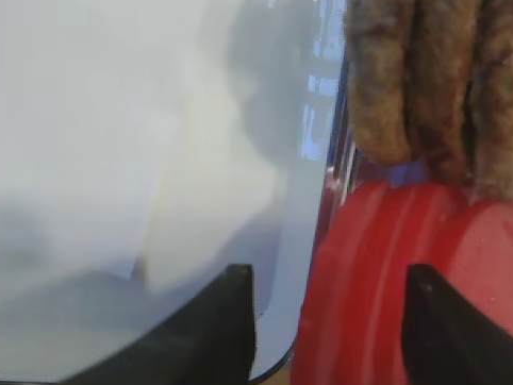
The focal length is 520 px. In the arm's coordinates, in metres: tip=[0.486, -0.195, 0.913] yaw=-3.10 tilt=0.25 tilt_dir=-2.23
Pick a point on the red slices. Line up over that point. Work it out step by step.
Red slices: pixel (387, 250)
Going straight down, the gripper lands at: (319, 277)
Offset right in the picture ≈ 0.023 m
Offset up in the picture ≈ 0.003 m
Picture right, in the arm's axes = (cos(yaw), sin(yaw)) = (cos(-3.10), sin(-3.10)) = (-0.999, -0.042)
Picture up, in the arm's axes = (-sin(yaw), cos(yaw)) = (0.042, -0.999)
Move = offset right * picture right + offset up * picture up = 0.023 * (-0.999, -0.042) + 0.003 * (0.042, -0.999) = (-0.023, -0.004) m
Target = tip + move = (0.486, -0.195) + (-0.023, -0.004) = (0.463, -0.199) m
Distance to move = sqrt((-0.023)^2 + (-0.004)^2) = 0.023 m
Lined up before moving (within 0.02 m)? 0.023 >= 0.02, so no
